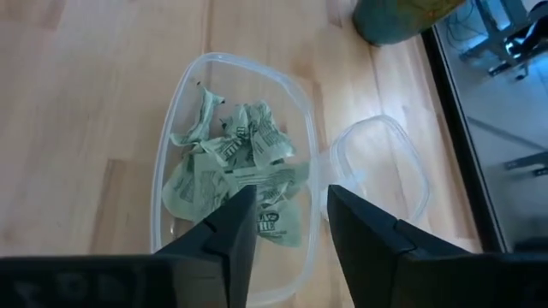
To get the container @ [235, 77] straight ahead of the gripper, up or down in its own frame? Up.
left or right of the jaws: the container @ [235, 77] Left.
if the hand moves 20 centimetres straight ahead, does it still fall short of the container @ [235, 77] No.
